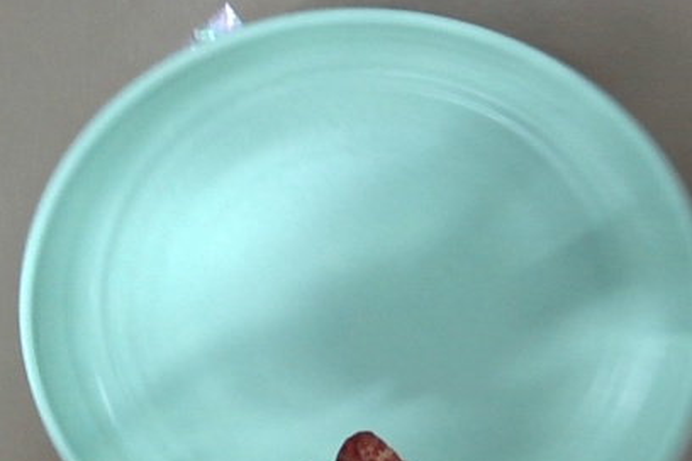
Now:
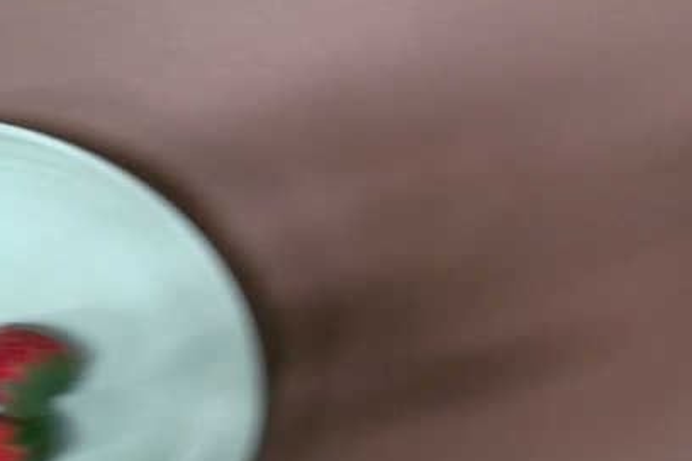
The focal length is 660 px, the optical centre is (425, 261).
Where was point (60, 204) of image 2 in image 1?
[409, 118]
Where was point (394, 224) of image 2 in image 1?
out of view
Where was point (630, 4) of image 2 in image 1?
out of view
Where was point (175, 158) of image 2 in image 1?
[544, 30]
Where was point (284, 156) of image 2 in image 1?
out of view
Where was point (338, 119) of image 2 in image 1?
out of view
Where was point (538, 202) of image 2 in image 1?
out of view
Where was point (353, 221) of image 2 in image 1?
out of view
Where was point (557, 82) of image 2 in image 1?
out of view
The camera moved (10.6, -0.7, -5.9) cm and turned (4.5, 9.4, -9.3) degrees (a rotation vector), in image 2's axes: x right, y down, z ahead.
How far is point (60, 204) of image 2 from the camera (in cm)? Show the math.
Same point in image 1: (409, 118)
Lens distortion: small
Without the rotation = (409, 118) rotated by (-4.5, -9.4, 9.3) degrees = (320, 160)
Disparity in x = 320 - 60 = 260 px
Pixels from centre = 320 - 425 = -105 px
Depth = (focal length * move right - pixels from centre * move ahead) / disparity = (660 * 10.6 - (-105) * (-5.9)) / 260 = (6996 - 619.5) / 260 = 6376.5 / 260 = 24.5 cm
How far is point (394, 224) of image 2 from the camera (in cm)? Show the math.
Same point in image 1: out of view, so can't triangulate
Depth: about 26.7 cm
